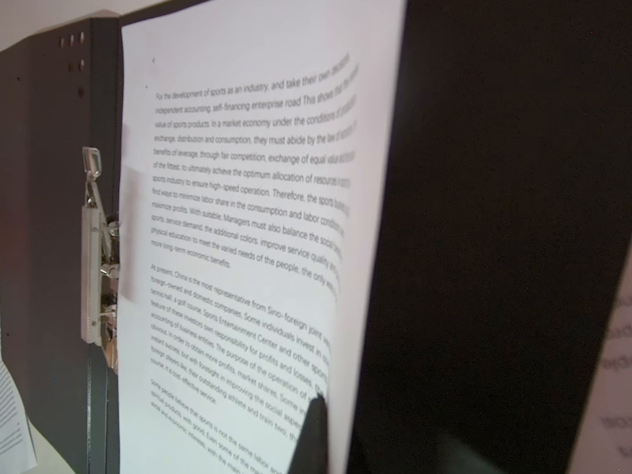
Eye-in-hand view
**Question:** From where the camera is, is the point at x=195, y=237 the more distant one compared to the point at x=137, y=219? Return a boolean.
**Answer:** false

**Question:** The point at x=627, y=29 and the point at x=186, y=253: distance? In cm, please. Reply in plain English.
**Answer:** My estimate is 17.1cm.

**Question:** How far is the point at x=153, y=94 from me, looking through this camera? In cm, please. Reply in plain English.
**Answer:** I'd say 16.9cm.

**Question:** How far off is the point at x=627, y=29 from whoever took this picture? In cm, please. Reply in plain English.
**Answer:** That's 6.6cm.

